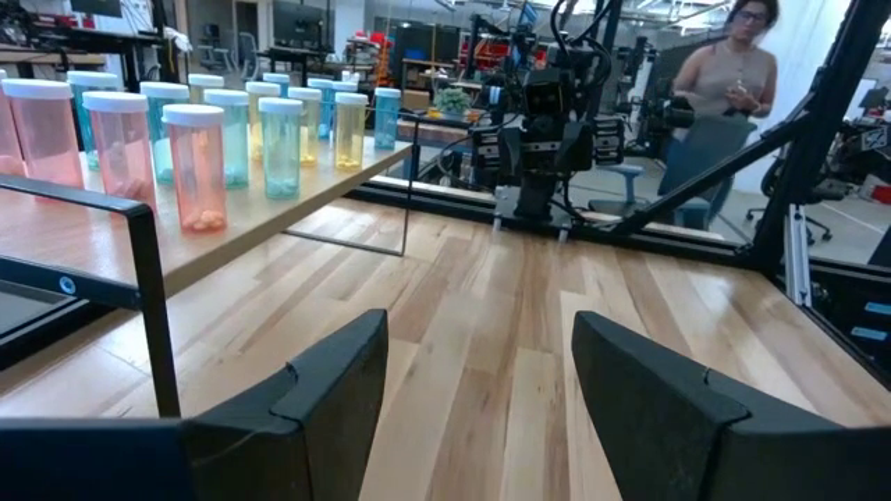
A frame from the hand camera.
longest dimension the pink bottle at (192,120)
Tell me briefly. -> The longest visible dimension of the pink bottle at (192,120) is 6.1 cm.
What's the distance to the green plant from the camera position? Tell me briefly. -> The green plant appears at a camera distance of 191.9 cm.
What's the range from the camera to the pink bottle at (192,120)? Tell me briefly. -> The distance between the lens and the pink bottle at (192,120) is 20.5 cm.
